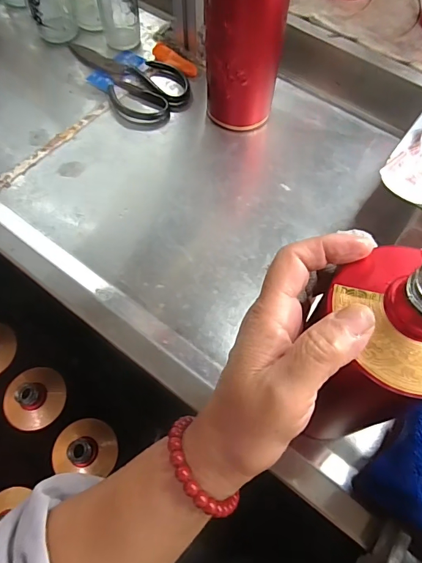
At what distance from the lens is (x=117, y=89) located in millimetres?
536

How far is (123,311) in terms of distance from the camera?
38.3 centimetres

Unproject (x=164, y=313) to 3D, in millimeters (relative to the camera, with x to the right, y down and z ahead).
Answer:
(-45, 30, 388)

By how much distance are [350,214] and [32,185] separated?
1.197ft

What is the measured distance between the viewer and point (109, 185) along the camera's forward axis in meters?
0.467

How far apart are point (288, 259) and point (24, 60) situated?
56.6 centimetres

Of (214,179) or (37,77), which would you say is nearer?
(214,179)

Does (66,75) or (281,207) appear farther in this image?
(66,75)

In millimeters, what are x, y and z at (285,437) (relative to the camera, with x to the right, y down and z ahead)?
(35, 73, 187)

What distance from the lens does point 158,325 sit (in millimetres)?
381

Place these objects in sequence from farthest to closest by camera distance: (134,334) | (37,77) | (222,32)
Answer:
1. (37,77)
2. (222,32)
3. (134,334)

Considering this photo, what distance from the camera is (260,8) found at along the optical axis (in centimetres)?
39.9

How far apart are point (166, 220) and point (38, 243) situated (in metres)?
0.137

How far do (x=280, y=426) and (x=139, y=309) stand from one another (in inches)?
9.09

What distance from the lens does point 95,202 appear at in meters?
0.453

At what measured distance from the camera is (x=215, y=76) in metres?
0.469

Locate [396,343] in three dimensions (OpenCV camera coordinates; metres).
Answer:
(0.088, 0.029, 0.191)

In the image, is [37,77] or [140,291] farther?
[37,77]

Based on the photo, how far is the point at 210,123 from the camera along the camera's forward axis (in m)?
0.525

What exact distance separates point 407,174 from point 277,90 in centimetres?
25.6

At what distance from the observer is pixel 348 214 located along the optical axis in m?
0.451

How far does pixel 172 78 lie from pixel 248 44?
0.536ft

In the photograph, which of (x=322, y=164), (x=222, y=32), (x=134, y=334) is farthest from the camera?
(x=322, y=164)
